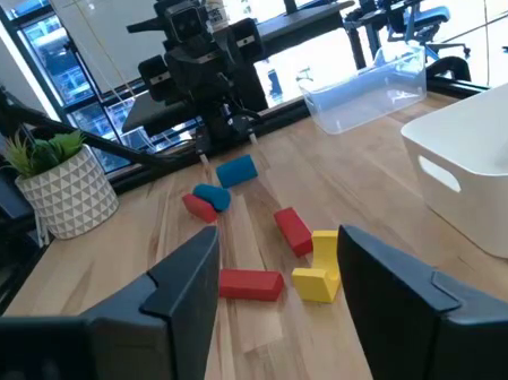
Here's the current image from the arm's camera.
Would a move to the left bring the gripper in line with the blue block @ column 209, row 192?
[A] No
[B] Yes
[B] Yes
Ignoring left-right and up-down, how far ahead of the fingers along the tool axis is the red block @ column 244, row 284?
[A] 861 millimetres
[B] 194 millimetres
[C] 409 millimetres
[B] 194 millimetres
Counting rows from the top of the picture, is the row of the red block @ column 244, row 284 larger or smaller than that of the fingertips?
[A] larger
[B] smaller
[A] larger
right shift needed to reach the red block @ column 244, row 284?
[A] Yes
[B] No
[B] No
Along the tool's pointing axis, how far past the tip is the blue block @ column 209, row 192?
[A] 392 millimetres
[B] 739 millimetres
[A] 392 millimetres
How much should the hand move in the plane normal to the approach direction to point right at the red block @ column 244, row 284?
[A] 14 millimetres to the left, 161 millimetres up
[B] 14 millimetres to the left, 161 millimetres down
[B] 14 millimetres to the left, 161 millimetres down
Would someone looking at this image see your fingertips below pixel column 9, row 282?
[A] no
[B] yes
[A] no
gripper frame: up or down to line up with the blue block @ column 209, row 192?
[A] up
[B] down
[B] down
